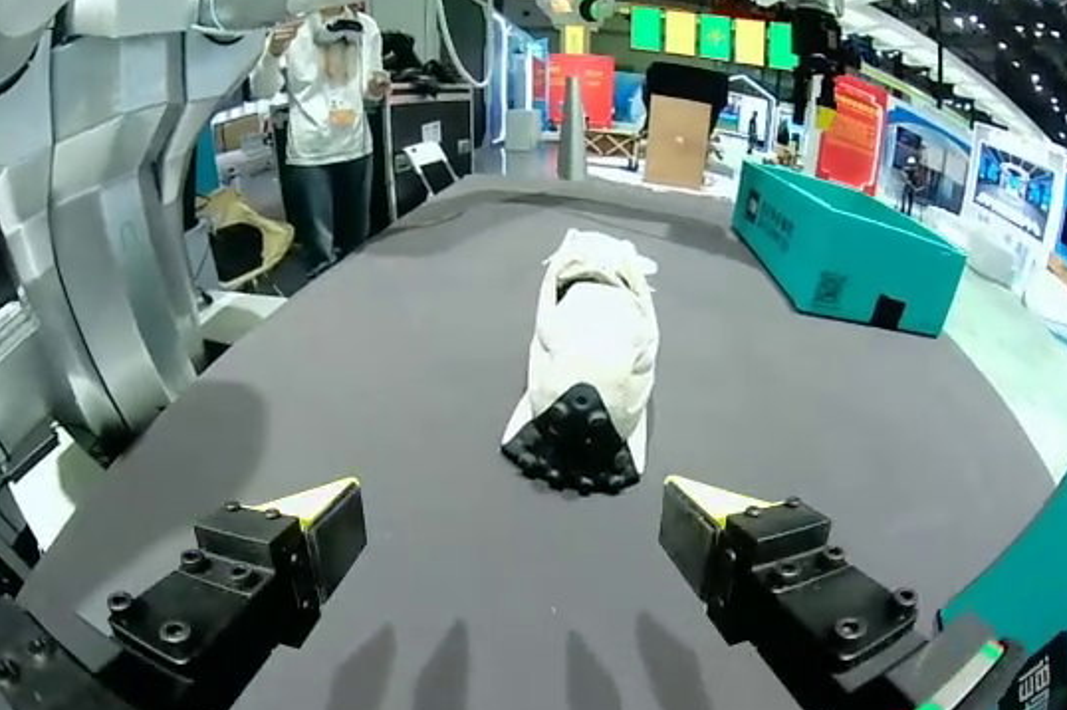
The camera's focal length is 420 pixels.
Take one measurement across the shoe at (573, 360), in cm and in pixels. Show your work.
Real size ≈ 7.2 cm
Edges: (530, 349), (653, 380)
Size in the image = √((653 - 530)² + (380 - 349)²) = 127 px
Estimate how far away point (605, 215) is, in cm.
75.8
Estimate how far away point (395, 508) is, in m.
0.229
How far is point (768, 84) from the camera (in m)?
4.780
